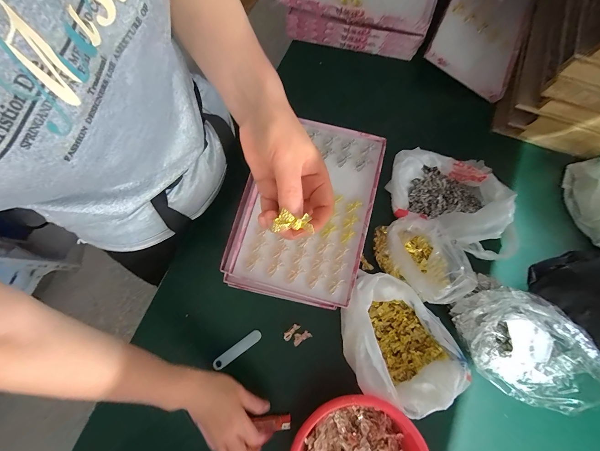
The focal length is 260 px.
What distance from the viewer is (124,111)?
0.219 metres

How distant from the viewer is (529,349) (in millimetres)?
410

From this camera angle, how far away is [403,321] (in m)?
0.437

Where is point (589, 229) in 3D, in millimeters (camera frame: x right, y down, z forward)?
(525, 8, 468)

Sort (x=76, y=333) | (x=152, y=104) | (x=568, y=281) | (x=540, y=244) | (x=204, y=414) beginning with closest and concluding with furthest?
1. (x=152, y=104)
2. (x=76, y=333)
3. (x=204, y=414)
4. (x=568, y=281)
5. (x=540, y=244)

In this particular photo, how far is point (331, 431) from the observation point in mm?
393

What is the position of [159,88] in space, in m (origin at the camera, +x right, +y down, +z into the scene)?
(-0.133, -0.130, 0.244)

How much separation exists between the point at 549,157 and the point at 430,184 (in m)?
0.260

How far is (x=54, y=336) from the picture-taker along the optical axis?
27.4 centimetres

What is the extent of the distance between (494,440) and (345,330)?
0.989 ft

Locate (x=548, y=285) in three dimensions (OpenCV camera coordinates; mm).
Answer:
(432, 104, 448)

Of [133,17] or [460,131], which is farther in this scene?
[460,131]

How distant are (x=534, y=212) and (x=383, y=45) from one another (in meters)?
0.463

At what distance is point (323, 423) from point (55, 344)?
36.6cm

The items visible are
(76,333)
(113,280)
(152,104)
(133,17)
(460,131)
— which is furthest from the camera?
(113,280)

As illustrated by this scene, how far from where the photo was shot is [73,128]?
0.601 feet

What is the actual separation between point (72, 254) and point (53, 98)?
143.7cm

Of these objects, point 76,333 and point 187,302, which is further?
point 187,302

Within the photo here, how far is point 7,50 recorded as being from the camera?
0.493 ft

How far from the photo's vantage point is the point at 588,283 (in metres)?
0.401

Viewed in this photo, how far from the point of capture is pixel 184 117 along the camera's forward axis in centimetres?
30.1

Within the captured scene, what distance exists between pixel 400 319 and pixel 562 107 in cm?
45.3

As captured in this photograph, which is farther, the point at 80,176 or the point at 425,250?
the point at 425,250
